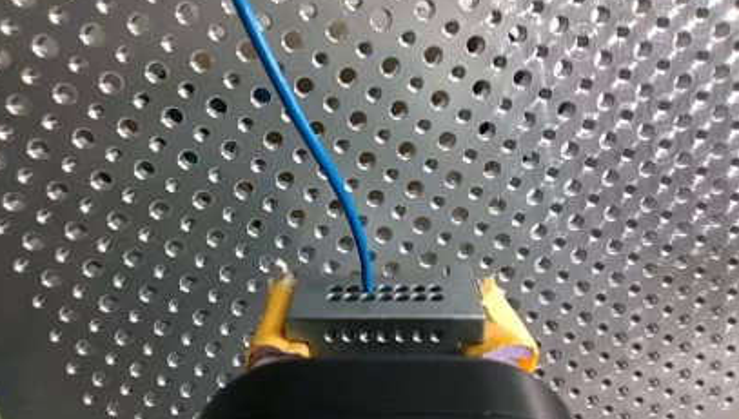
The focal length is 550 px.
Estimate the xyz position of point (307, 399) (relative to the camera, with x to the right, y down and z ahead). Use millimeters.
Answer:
(-9, 27, 76)

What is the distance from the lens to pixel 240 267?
27.4 centimetres

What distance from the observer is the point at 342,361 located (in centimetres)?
8.3

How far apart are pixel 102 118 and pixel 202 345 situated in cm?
12.3

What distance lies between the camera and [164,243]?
0.872 feet

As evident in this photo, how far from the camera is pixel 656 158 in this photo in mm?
283

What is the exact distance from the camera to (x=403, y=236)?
28.0 centimetres

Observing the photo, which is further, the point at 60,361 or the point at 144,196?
the point at 60,361

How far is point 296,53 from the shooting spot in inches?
9.62

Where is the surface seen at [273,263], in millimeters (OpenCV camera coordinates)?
(-49, 28, 278)

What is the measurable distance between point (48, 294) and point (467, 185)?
21.2cm

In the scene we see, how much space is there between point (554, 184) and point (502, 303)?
0.172m

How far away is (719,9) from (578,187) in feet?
0.344

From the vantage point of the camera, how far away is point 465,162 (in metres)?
0.270

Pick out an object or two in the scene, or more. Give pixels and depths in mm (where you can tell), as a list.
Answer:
- blue cable [293,107]
- dark grey connector [385,316]: 114 mm

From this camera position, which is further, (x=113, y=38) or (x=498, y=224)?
(x=498, y=224)

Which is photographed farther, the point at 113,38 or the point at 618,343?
the point at 618,343

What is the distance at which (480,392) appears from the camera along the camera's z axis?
0.254 feet
